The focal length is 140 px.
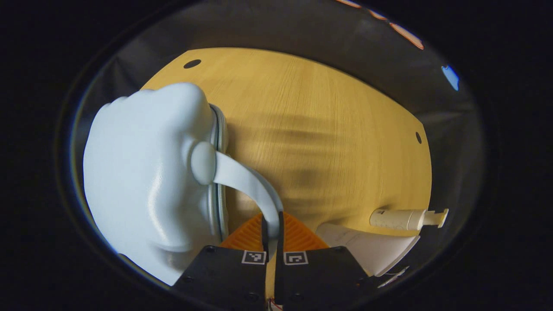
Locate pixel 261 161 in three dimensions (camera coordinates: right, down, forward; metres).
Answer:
(-0.024, 0.005, 0.233)

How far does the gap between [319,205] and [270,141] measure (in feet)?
0.522

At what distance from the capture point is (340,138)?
10.70 inches

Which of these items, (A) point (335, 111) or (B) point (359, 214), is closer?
(B) point (359, 214)

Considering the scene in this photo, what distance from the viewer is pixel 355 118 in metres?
0.293

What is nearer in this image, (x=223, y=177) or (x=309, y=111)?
(x=223, y=177)

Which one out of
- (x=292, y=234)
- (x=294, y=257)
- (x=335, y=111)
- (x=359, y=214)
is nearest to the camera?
(x=294, y=257)

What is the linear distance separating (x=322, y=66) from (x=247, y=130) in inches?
13.55

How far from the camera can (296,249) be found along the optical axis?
7.8cm

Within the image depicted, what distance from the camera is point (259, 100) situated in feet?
0.879

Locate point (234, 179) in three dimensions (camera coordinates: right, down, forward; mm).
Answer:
(-37, 21, 119)

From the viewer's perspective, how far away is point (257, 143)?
0.787 feet

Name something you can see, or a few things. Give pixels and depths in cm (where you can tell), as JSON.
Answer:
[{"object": "wooden table", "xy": [328, 129], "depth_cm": 27.4}, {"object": "cream pump bottle", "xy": [399, 219]}, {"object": "pale blue hard-shell suitcase", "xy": [147, 172]}]

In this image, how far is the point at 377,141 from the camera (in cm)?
28.7

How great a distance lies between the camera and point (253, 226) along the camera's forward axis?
0.110m

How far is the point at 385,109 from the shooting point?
12.80 inches

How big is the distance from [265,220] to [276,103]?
25.3 centimetres

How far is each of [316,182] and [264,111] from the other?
0.187 m
